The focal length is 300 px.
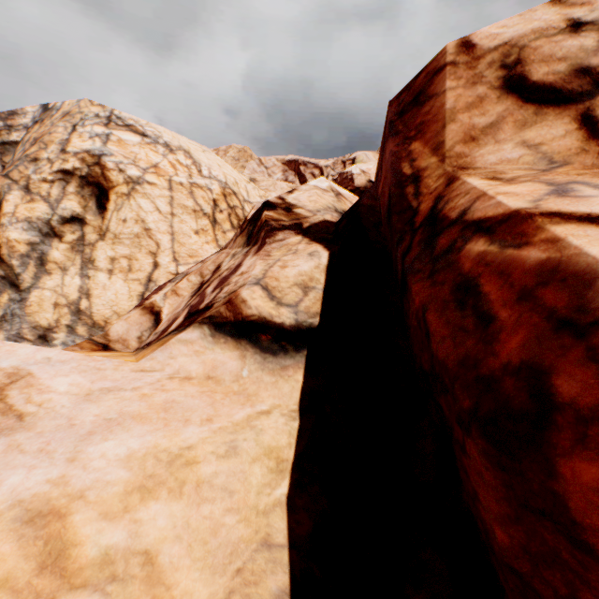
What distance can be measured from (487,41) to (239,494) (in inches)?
225

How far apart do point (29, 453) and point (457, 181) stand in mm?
4598

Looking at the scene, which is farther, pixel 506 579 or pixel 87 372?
pixel 87 372

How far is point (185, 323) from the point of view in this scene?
4.48 meters

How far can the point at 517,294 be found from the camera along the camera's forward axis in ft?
6.00

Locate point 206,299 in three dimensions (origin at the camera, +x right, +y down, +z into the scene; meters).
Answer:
(-1.52, 0.01, 4.89)

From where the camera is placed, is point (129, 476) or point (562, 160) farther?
point (562, 160)

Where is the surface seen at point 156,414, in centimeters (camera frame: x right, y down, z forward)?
(-145, 116, 304)

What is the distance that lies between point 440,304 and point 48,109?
21549 mm

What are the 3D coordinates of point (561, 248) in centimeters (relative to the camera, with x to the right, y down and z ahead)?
(149, -29, 170)

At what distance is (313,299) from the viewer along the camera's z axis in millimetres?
4379

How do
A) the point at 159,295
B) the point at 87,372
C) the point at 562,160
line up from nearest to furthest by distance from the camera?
the point at 562,160, the point at 87,372, the point at 159,295

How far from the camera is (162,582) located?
212cm

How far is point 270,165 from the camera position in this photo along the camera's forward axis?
69125mm

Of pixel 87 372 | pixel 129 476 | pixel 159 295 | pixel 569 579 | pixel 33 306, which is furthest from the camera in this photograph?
pixel 33 306

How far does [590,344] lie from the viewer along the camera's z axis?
141cm

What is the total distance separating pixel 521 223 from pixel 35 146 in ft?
56.9

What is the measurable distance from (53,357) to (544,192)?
5.07m

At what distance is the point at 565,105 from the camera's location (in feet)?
9.96

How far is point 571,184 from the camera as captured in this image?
7.61ft

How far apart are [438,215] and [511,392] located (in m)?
1.96

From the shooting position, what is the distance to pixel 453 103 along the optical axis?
11.9ft

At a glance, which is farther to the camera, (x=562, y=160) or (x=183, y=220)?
(x=183, y=220)
